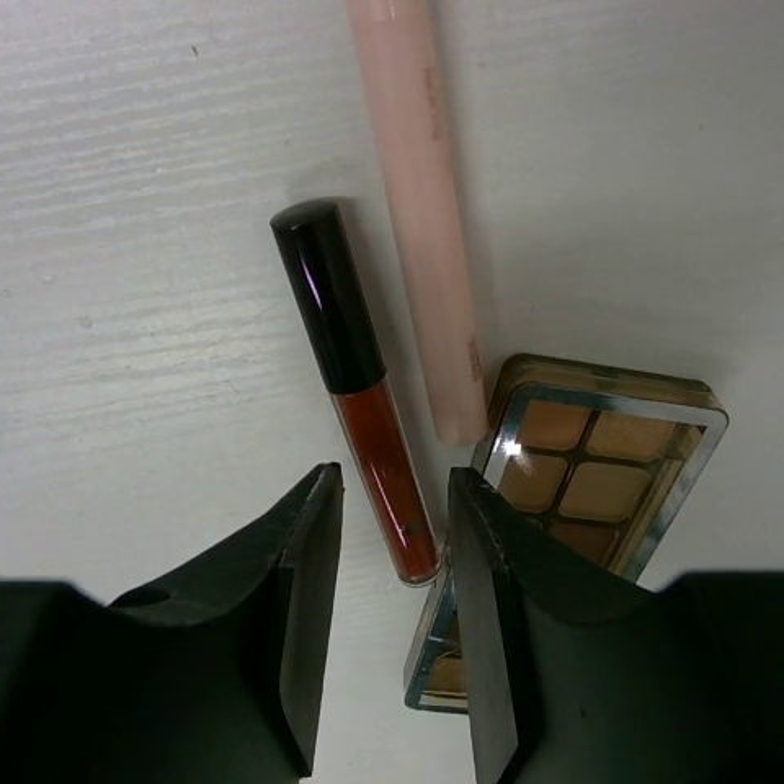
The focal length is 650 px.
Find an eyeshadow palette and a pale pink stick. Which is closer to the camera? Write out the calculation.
Eyeshadow palette: at (596, 449), depth ≈ 15.1 cm
Pale pink stick: at (392, 28), depth ≈ 10.6 cm
Depths: 10.6 < 15.1
Closer: pale pink stick
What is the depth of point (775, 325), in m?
0.14
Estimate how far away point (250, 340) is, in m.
0.14
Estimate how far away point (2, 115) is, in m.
0.12
